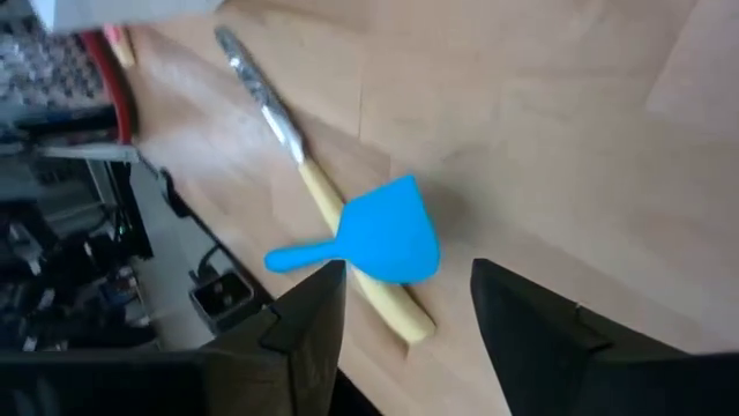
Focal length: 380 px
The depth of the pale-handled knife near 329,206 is 0.19 metres.
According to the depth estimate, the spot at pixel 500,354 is 0.09 metres from the camera.
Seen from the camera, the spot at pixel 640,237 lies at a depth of 0.10 metres.
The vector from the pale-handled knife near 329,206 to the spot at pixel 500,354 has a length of 0.12 metres.
